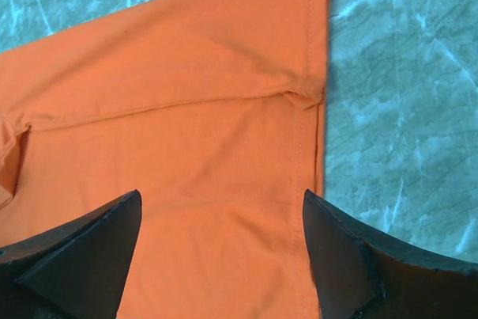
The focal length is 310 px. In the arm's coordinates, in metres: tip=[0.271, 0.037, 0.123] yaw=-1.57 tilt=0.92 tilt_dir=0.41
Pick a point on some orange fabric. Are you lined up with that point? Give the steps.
Orange fabric: at (183, 98)
Where the gripper would land if lowered straight down: (291, 176)
Offset right in the picture ≈ -0.103 m
Offset up in the picture ≈ 0.067 m
Picture right, in the arm's axes = (cos(yaw), sin(yaw)) = (cos(-1.57), sin(-1.57)) = (0.001, -1.000)
Picture up, in the arm's axes = (-sin(yaw), cos(yaw)) = (1.000, 0.001)
Move = offset right × picture right + offset up × picture up = -0.103 × (0.001, -1.000) + 0.067 × (1.000, 0.001) = (0.067, 0.103) m
Goal = tip + move = (0.271, 0.037) + (0.067, 0.103) = (0.338, 0.140) m
Length of the move = √(0.067² + 0.103²) = 0.123 m
Lined up (within 0.02 m)? 0.123 ≥ 0.02, so no
